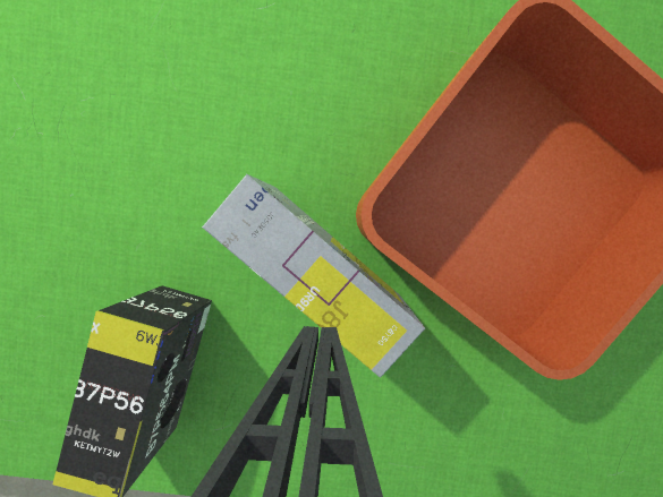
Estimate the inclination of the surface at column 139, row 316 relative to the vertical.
0°
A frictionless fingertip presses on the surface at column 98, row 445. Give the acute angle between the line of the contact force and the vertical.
0°
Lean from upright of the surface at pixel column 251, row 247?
90°
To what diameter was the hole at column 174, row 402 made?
1.4 in
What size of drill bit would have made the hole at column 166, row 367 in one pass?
0.7 in
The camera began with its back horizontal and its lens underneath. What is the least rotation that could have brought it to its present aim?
6°
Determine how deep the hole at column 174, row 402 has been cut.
0.3 in
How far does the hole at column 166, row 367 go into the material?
0.2 in
